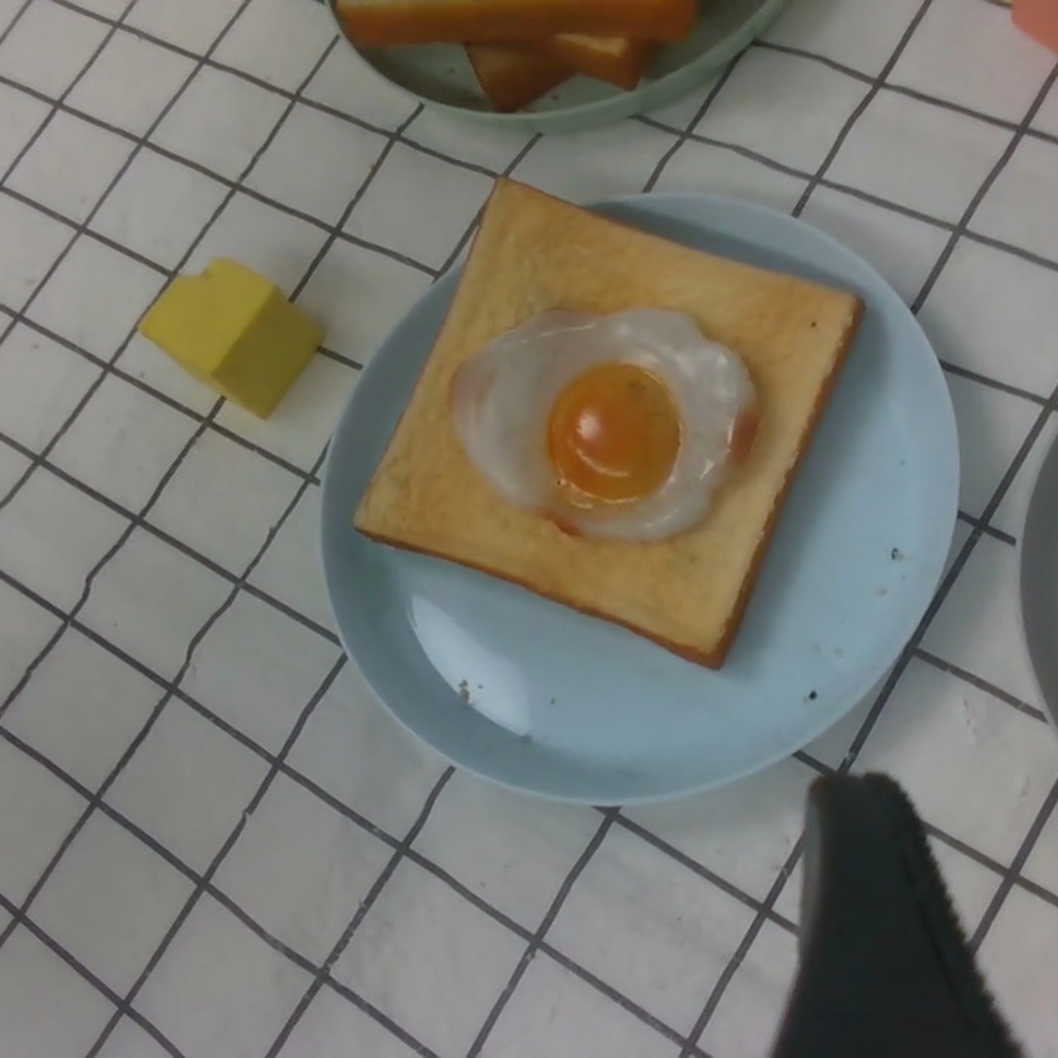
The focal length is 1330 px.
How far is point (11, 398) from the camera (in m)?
0.498
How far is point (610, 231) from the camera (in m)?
0.405
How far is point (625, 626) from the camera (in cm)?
37.7
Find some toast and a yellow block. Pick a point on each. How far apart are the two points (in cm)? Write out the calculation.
Toast: at (560, 259), depth ~ 40.7 cm
Yellow block: at (227, 325), depth ~ 43.1 cm
Offset across the image ~ 10.9 cm
Depth offset = 43.1 - 40.7 = 2.4 cm
Distance = sqrt(offset across the image**2 + depth offset**2) = sqrt(10.9**2 + 2.4**2) = 11.2 cm
